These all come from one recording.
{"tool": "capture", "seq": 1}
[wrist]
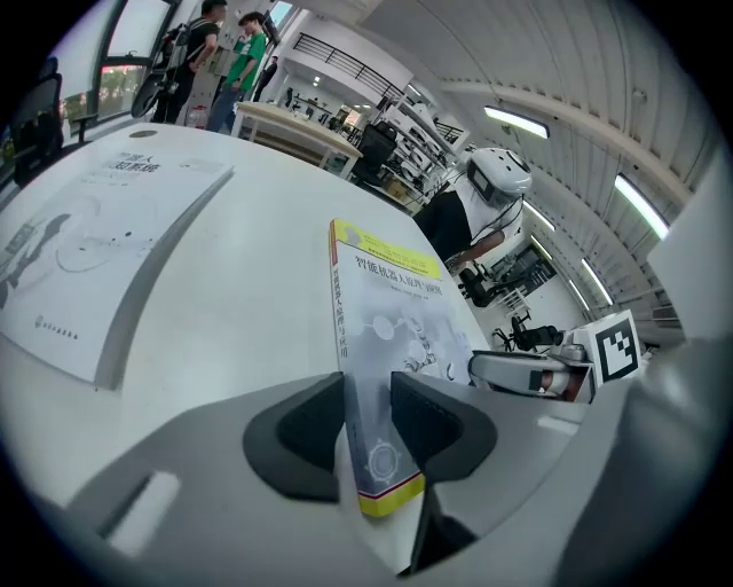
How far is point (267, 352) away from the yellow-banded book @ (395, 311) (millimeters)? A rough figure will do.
~121 millimeters
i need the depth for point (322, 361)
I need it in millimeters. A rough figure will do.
~110 millimeters
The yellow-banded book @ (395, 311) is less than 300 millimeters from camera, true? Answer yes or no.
yes
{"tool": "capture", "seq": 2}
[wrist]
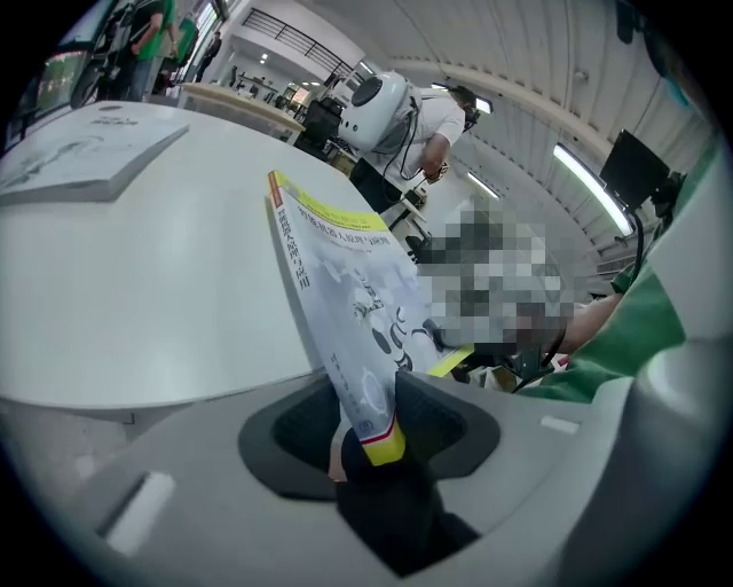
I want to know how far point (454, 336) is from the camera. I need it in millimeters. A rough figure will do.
~166 millimeters
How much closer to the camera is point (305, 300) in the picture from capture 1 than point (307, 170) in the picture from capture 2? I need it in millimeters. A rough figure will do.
210 millimeters
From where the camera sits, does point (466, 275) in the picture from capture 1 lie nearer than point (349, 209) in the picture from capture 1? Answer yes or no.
no
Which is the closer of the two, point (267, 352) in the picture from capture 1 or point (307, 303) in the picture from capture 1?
point (267, 352) in the picture from capture 1
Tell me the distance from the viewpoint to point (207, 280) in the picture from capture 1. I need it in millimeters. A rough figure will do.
~94 millimeters
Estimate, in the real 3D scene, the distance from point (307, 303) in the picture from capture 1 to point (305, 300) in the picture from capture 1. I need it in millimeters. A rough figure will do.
~3 millimeters
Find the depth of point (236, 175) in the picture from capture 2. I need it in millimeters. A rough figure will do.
~166 millimeters
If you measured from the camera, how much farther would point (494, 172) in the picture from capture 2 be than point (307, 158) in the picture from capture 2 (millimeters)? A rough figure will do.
~2844 millimeters
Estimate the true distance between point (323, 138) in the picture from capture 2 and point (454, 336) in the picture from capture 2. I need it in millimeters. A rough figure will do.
~2783 millimeters
